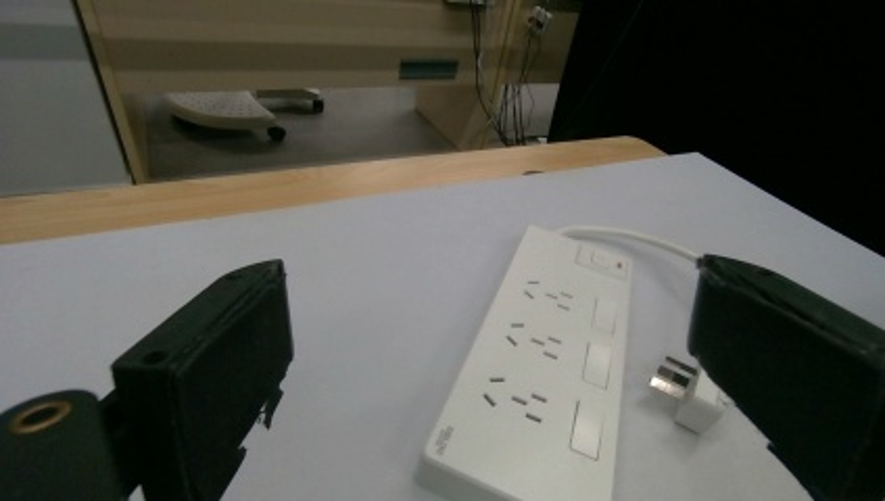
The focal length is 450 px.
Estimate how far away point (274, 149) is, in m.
1.622
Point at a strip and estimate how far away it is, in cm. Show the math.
Position in the image: (541, 366)
Endpoints: (467, 359), (622, 374)
Apparent span = sqrt((622 - 467)^2 + (374 - 359)^2) = 156 px
True span ≈ 8.9 cm
Distance = focal length * true span / apparent span = 450 * 8.9 / 156 = 25.7 cm
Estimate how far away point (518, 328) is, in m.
0.270
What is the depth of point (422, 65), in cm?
143.3
